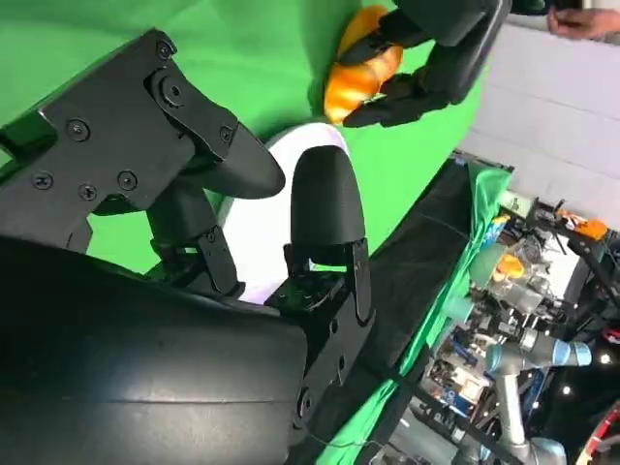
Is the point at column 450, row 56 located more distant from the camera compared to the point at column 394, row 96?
no
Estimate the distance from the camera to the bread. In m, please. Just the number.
0.337
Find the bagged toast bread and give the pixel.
bagged toast bread not found
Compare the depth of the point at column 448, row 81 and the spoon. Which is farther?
can't see any spoon
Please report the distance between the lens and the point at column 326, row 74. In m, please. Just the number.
0.363
